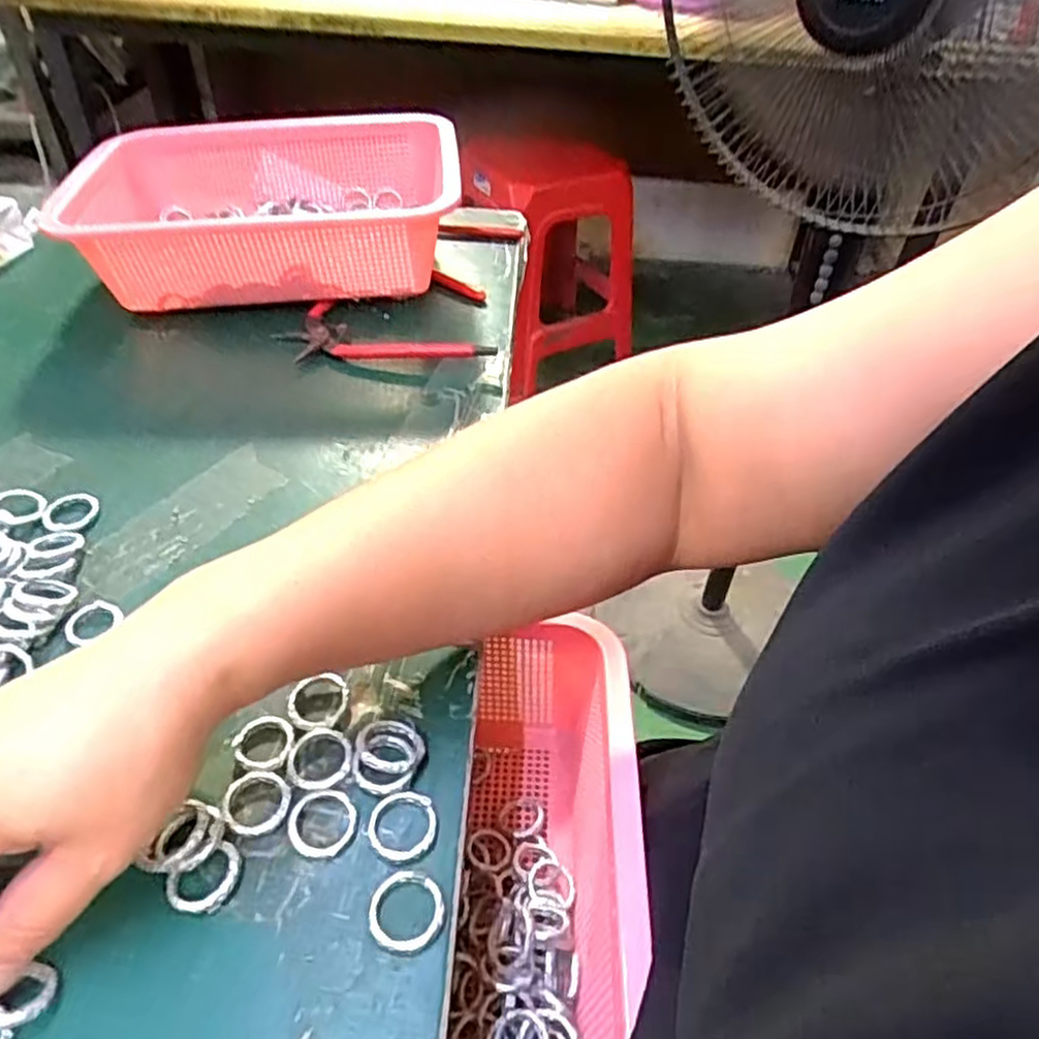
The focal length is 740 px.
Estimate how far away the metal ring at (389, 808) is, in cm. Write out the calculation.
Endpoints: (402, 791), (402, 864)
Actual span ≈ 2.6 cm
Apparent span = 864 - 791 = 73 px
Distance = focal length * actual span / apparent span = 740 * 2.6 / 73 = 26.4 cm
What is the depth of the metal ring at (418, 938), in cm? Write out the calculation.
Endpoints: (406, 870), (406, 955)
Actual span ≈ 2.9 cm
Apparent span = 955 - 870 = 85 px
Distance = focal length * actual span / apparent span = 740 * 2.9 / 85 = 25.2 cm
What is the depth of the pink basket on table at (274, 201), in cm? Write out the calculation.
Endpoints: (38, 226), (460, 201)
Actual span ≈ 31.6 cm
Apparent span = sqrt((460 - 38)^2 + (226 - 201)^2) = 423 px
Distance = focal length * actual span / apparent span = 740 * 31.6 / 423 = 55.3 cm
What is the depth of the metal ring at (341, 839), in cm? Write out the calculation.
Endpoints: (323, 789), (323, 859)
Actual span ≈ 2.5 cm
Apparent span = 859 - 789 = 70 px
Distance = focal length * actual span / apparent span = 740 * 2.5 / 70 = 26.4 cm
